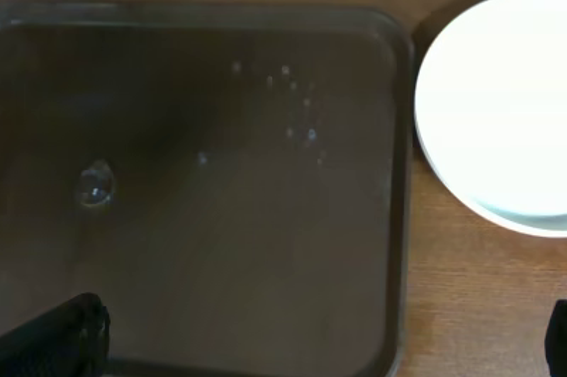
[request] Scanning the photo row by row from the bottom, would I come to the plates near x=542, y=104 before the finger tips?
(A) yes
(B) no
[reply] (B)
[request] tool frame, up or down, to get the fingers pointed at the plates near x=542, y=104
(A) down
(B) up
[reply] (A)
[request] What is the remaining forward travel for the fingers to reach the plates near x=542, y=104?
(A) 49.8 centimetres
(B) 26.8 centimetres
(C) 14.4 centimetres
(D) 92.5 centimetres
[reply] (B)
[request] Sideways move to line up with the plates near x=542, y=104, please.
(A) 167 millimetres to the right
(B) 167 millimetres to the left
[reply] (A)
